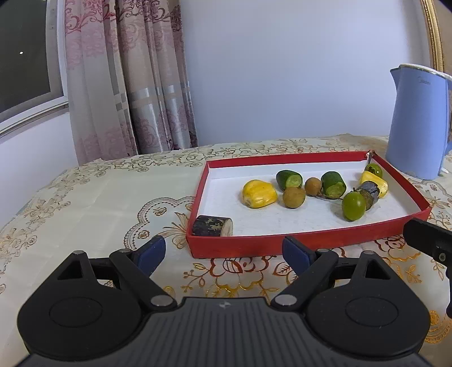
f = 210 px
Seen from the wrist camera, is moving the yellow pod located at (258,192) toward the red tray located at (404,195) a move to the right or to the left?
right
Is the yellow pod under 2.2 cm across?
no
